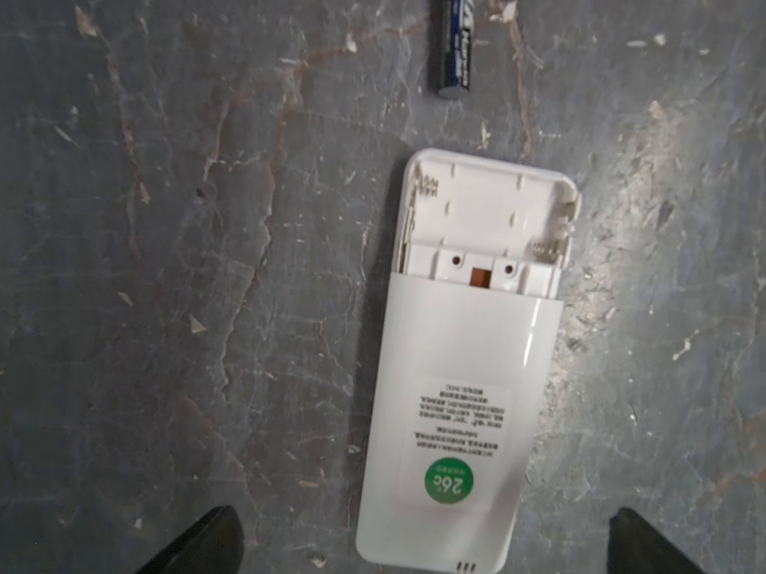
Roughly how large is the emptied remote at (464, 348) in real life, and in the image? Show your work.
Physical span ≈ 12.7 cm
Endpoints: (427, 569), (497, 161)
Span in pixels = √((497 - 427)² + (569 - 161)²) = 414 px
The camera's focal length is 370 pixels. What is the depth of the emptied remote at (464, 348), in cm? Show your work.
Distance = focal length × physical span / span in pixels = 370 × 12.7 / 414 = 11.4 cm
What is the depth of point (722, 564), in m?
0.148
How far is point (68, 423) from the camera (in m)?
0.132
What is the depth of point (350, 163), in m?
0.119
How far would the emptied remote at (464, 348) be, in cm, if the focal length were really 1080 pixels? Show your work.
Distance = focal length × physical span / span in pixels = 1080 × 12.7 / 414 = 33.1 cm
